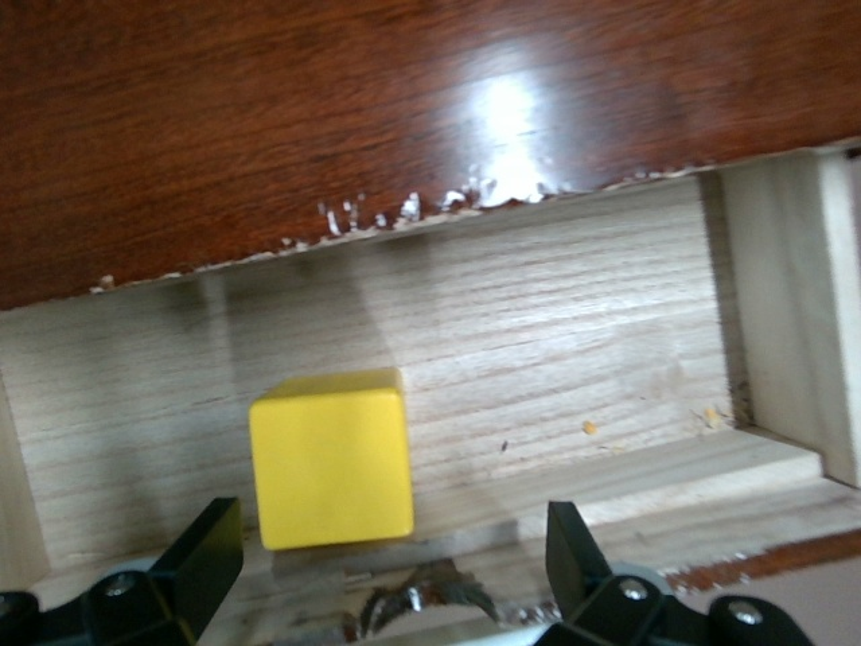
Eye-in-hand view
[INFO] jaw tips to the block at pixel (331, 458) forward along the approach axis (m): 0.005
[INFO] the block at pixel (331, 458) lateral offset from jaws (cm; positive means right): -2.2
